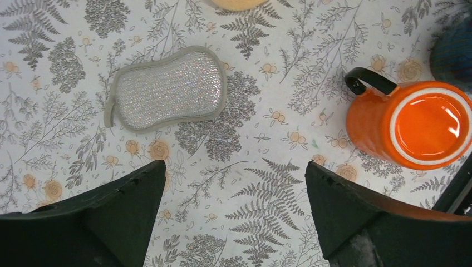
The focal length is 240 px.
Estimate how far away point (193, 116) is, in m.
0.304
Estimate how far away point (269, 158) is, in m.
0.315
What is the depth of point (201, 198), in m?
0.330
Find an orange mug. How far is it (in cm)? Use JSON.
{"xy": [408, 119], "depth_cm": 21.5}
